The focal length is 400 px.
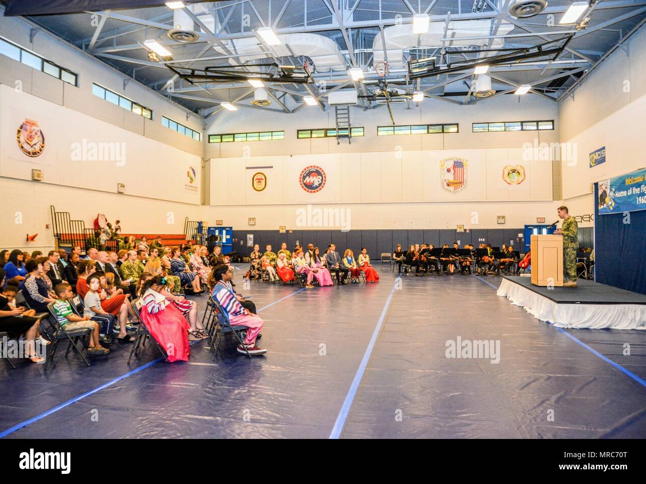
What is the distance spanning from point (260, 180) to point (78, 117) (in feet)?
32.7

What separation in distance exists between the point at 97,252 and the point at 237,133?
1705 centimetres

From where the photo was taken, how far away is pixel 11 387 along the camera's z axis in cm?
394

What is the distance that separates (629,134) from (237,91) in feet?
56.1

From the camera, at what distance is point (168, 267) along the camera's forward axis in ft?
32.5

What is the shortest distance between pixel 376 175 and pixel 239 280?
10737mm

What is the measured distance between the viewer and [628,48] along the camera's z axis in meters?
13.4

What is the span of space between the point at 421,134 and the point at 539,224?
7567 mm

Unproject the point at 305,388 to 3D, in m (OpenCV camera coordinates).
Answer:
(-0.17, 1.42, 3.91)

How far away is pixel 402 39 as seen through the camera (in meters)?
13.7

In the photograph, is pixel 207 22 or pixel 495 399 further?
pixel 207 22

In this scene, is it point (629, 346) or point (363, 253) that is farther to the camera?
point (363, 253)

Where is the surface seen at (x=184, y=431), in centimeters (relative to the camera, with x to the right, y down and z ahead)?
(-103, 142, 300)

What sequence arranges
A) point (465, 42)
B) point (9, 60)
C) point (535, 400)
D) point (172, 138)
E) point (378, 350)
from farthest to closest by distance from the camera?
point (172, 138)
point (465, 42)
point (9, 60)
point (378, 350)
point (535, 400)

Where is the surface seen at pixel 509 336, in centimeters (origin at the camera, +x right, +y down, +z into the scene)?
(271, 138, 584)

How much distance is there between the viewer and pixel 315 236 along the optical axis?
2261cm

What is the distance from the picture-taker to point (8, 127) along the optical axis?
11.9m

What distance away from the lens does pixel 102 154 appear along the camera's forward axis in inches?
623

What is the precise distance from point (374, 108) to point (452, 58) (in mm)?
6139

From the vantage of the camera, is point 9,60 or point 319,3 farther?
point 319,3

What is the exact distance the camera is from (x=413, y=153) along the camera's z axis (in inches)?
844

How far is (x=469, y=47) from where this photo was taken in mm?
15152

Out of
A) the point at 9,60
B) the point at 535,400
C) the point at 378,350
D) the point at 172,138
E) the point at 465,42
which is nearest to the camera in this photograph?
the point at 535,400
